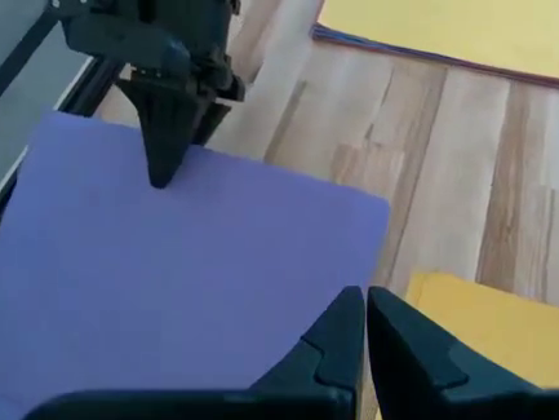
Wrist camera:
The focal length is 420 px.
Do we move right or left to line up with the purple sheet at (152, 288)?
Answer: Going by the photo, left.
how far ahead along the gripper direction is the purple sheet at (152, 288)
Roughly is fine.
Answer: Around 20 centimeters to go.
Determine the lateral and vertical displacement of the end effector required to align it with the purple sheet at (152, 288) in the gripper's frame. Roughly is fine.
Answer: The gripper should go 15 centimeters to the left and 10 centimeters down.
